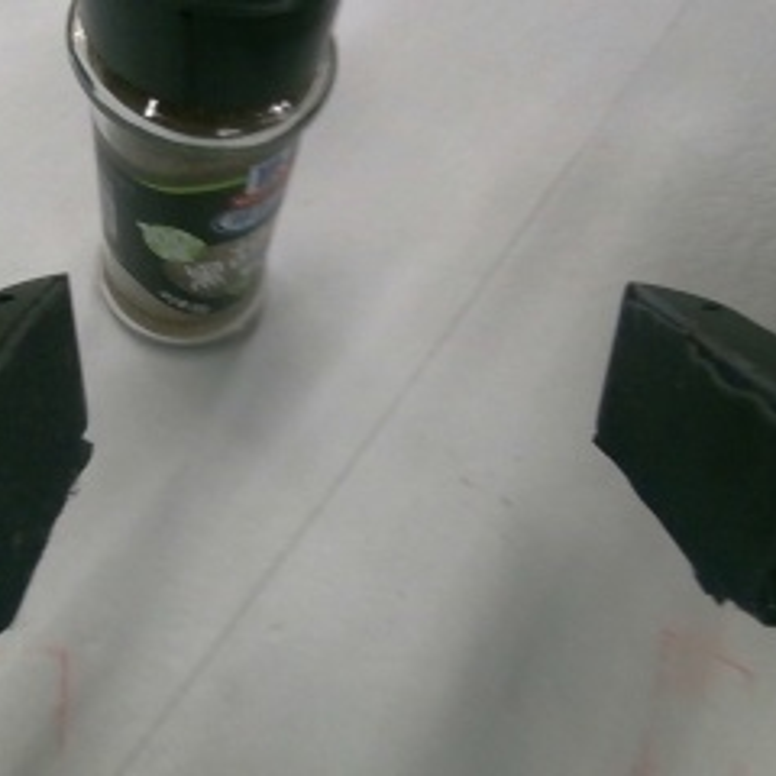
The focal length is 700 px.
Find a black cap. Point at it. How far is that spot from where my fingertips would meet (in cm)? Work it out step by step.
Where the fingertips would meet: at (332, 358), depth ≈ 10.8 cm
Black cap: at (211, 56), depth ≈ 9.2 cm
Ahead = object depth - fingertip depth = 9.2 - 10.8 = -1.6 cm
Right of the fingertips ≈ -1.6 cm
Down from the fingertips ≈ -3.9 cm
Total distance = √(ahead² + right² + down²) = √((-1.6)² + (-1.6)² + (-3.9)²) = 4.5 cm
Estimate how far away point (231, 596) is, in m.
0.154
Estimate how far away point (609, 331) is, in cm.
20.2
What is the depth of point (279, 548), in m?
0.160
